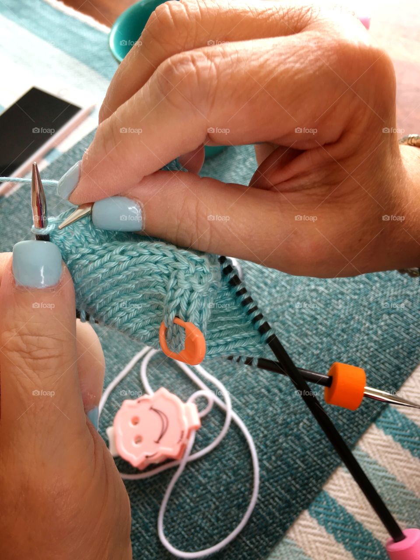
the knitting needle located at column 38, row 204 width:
4 millimeters
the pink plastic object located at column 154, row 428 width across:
36 millimeters
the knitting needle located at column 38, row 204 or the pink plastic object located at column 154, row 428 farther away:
the pink plastic object
